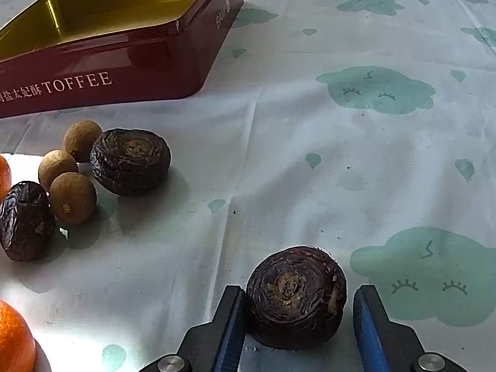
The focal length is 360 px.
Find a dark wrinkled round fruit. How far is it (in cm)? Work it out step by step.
Position in the image: (297, 297)
Edge pixels: (294, 247), (299, 349)
Size in pixels = √((299 − 294)² + (349 − 247)²) = 102 px
Physical size ≈ 3.4 cm
Distance from the camera = focal length × physical size / size in pixels = 360 × 3.4 / 102 = 12.0 cm
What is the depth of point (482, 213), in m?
0.152
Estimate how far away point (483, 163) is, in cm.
17.1
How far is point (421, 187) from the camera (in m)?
0.161
